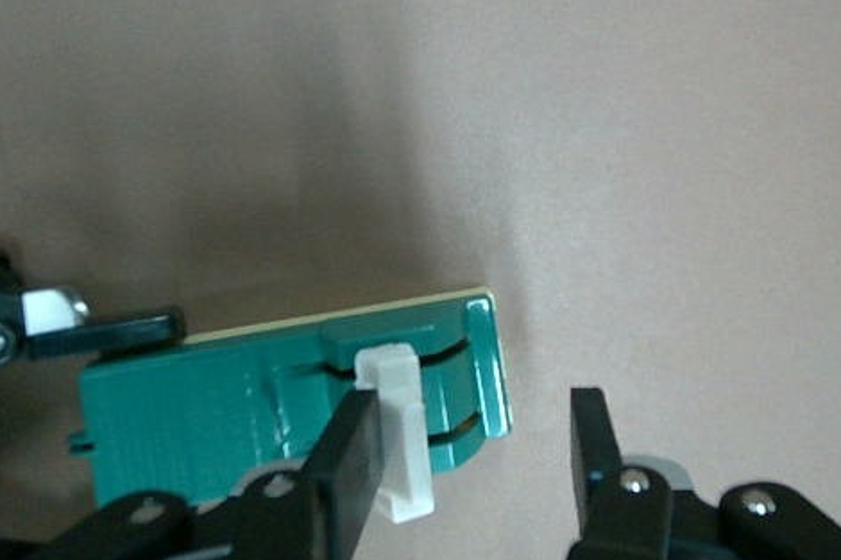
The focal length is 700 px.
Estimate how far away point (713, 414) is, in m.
0.250
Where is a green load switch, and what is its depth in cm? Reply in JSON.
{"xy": [185, 415], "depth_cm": 19.4}
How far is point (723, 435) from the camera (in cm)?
25.0
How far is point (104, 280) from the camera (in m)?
0.220
